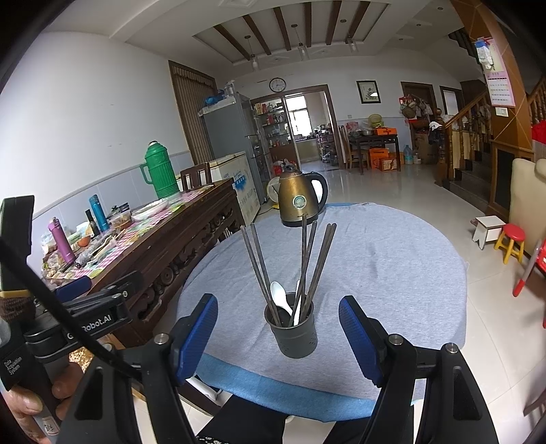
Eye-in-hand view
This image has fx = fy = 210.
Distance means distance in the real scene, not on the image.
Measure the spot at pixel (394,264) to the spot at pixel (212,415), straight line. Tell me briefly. The distance is about 35.4 inches.
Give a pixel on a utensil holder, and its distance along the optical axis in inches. (295,332), 11.8 inches
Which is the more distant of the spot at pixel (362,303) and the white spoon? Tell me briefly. The spot at pixel (362,303) lies farther out.
